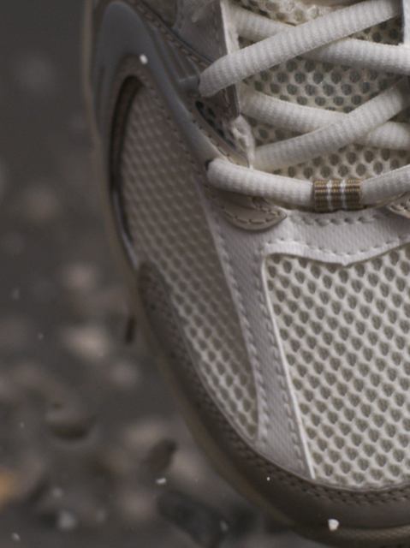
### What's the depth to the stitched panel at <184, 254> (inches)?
Looks like 6.8 inches.

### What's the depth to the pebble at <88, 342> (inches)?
Looks like 7.5 inches.

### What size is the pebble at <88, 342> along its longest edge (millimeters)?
I'd say 13 millimeters.

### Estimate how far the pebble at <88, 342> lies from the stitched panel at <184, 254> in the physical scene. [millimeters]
Roughly 36 millimeters in a straight line.

